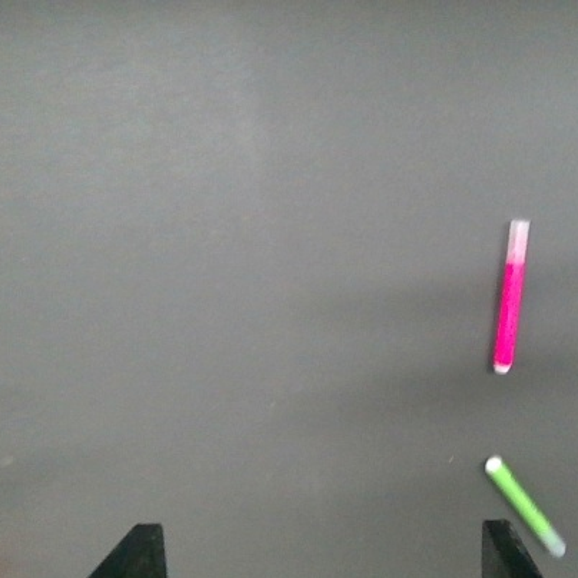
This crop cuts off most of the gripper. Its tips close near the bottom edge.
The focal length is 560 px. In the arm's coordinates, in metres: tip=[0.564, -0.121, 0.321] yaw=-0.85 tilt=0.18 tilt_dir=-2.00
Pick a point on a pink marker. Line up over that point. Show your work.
Pink marker: pixel (514, 282)
Spot straight below the gripper: (319, 327)
Offset right in the picture: about 0.167 m
Offset up in the picture: about 0.036 m
Picture right, in the arm's axes = (cos(yaw), sin(yaw)) = (cos(-0.85), sin(-0.85)) = (0.660, -0.751)
Picture up, in the arm's axes = (-sin(yaw), cos(yaw)) = (0.751, 0.660)
Move = offset right * picture right + offset up * picture up = 0.167 * (0.660, -0.751) + 0.036 * (0.751, 0.660) = (0.137, -0.102) m
Target = tip + move = (0.564, -0.121) + (0.137, -0.102) = (0.701, -0.223) m
Distance to move = sqrt(0.137^2 + (-0.102)^2) = 0.171 m
Lined up before the move (within 0.02 m)? 0.171 >= 0.02, so no
